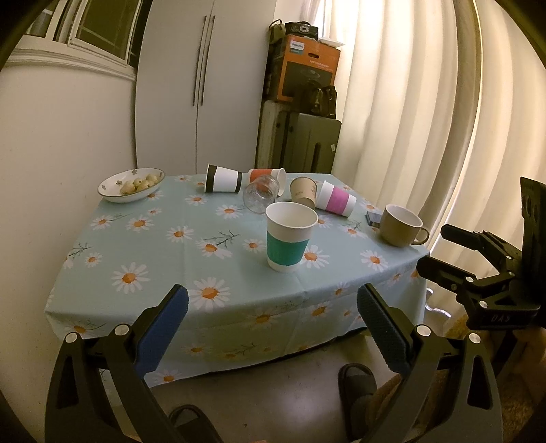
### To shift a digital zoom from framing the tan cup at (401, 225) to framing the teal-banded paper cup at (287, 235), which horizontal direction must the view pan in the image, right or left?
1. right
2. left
2

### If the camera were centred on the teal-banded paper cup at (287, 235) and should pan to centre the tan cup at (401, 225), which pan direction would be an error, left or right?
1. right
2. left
2

